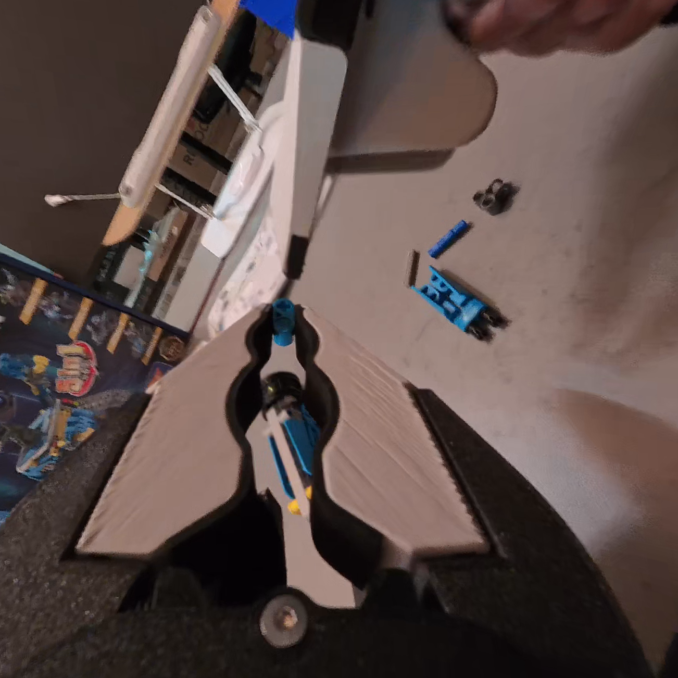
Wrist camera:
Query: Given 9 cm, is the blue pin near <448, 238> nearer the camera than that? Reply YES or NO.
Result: NO.
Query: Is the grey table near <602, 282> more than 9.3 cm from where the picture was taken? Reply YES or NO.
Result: YES.
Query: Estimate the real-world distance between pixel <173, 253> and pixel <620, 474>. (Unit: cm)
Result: 414.3 cm.
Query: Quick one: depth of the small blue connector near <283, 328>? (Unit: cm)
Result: 13.8 cm.
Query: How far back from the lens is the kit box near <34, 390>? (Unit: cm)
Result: 41.1 cm.
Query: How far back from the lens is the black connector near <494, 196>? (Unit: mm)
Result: 216 mm.
